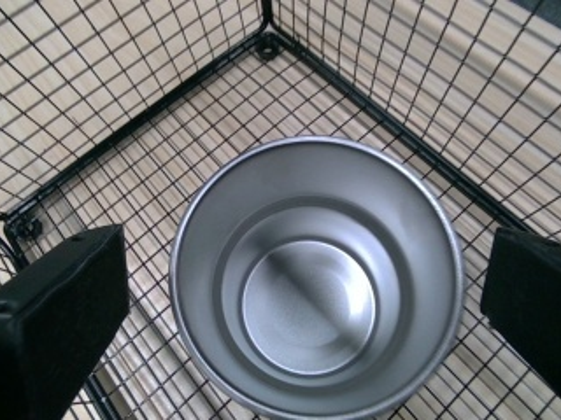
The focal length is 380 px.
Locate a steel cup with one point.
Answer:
(316,280)

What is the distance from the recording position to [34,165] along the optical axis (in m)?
0.228

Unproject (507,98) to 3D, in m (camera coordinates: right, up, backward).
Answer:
(0.130, 0.064, -0.222)

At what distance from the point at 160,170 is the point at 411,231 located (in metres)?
0.151

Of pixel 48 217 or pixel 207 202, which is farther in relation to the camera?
pixel 48 217

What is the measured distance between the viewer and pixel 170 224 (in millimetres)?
208

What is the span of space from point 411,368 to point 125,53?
0.258 metres

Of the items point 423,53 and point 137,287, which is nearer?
point 137,287

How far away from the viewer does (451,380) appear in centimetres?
17.2

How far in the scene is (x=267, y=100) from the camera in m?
0.233

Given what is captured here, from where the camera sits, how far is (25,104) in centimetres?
24.6

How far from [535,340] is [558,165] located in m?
0.169

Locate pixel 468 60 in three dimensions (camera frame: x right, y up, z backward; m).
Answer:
(0.114, 0.091, -0.234)

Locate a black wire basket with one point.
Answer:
[71, 86]

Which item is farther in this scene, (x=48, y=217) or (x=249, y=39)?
(x=249, y=39)

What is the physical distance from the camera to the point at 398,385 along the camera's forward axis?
0.096 m

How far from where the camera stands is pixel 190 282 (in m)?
0.109

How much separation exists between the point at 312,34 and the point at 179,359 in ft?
0.682

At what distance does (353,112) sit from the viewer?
22.5cm
